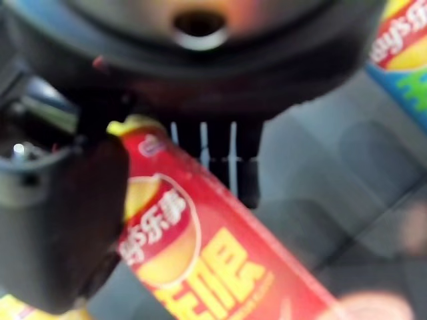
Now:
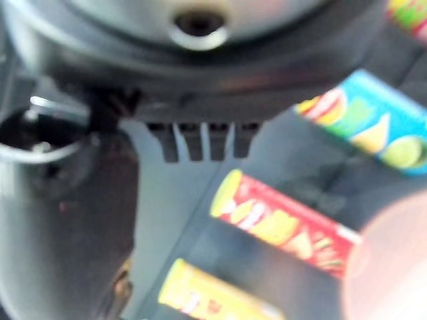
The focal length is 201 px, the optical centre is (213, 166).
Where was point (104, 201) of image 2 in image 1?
on the gripper
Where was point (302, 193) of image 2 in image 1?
[299, 241]
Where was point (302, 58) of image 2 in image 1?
on the gripper
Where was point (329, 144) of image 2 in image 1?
[358, 178]
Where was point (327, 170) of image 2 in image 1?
[346, 216]
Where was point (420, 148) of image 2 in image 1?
out of view
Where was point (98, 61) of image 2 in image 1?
on the gripper
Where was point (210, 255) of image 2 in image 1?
[126, 292]
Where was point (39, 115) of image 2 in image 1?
on the gripper
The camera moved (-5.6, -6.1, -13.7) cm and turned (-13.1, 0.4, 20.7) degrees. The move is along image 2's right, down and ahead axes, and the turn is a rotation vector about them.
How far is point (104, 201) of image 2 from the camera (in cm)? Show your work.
Match in image 1: it moves with the camera, so can't triangulate
Depth ≈ 6.7 cm
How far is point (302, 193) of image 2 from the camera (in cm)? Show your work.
Match in image 1: (299, 241)
Lens distortion: small
Without the rotation = (299, 241) rotated by (13.1, -0.4, -20.7) degrees = (306, 160)
Shift in y = 160 - 193 = -33 px
Pixels from centre = 160 - 166 = -6 px
Depth = (focal length * move down - pixels from centre * move ahead) / shift = (201 * (-6.1) - (-6) * (-13.7)) / (-33) = (-1226.1 - 82.2) / (-33) = -1308.3 / (-33) = 39.6 cm
